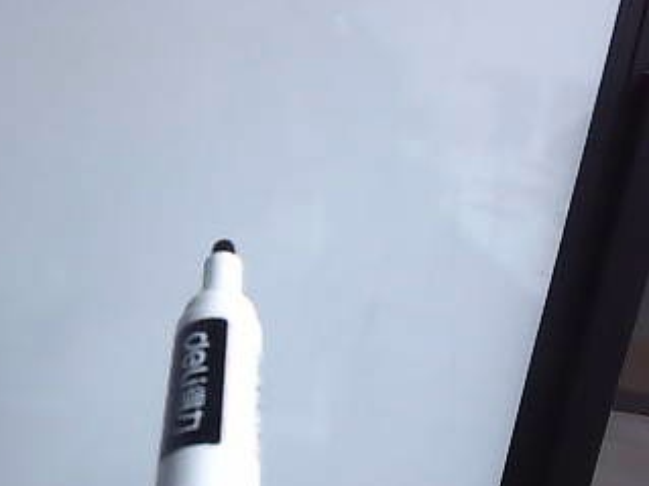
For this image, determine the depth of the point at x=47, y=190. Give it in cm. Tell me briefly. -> I'd say 40.6 cm.
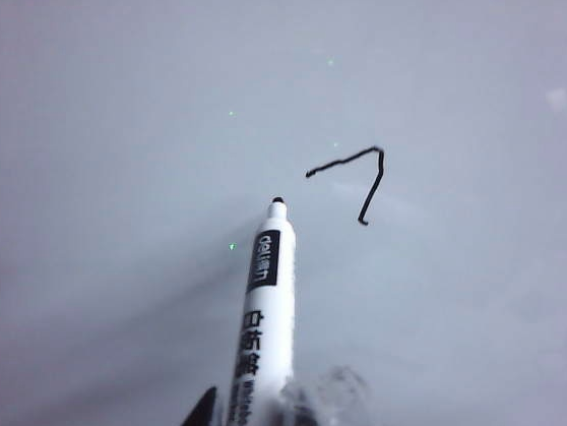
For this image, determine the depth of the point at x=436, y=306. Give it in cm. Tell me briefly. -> I'd say 18.6 cm.
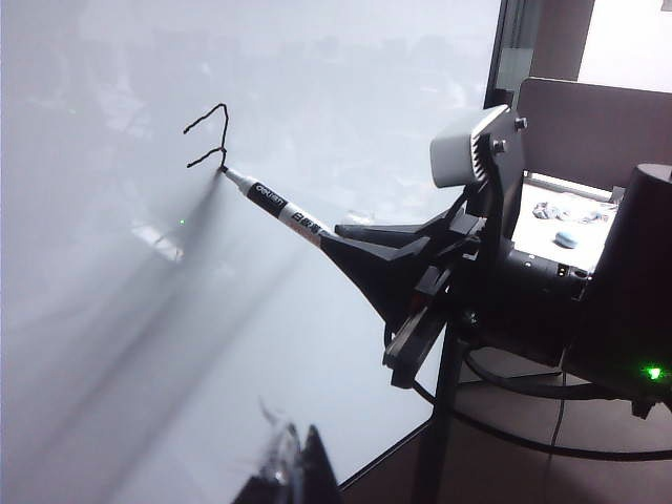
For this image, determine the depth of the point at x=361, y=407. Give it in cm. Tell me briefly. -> I'd say 57.7 cm.
